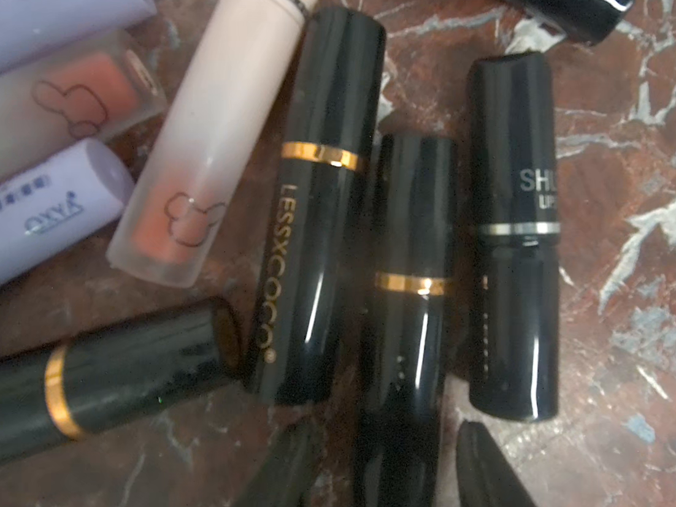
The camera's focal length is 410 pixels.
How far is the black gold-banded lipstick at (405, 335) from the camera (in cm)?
8.7
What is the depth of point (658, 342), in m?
0.112
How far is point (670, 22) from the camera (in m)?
0.117
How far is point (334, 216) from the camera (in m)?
0.087
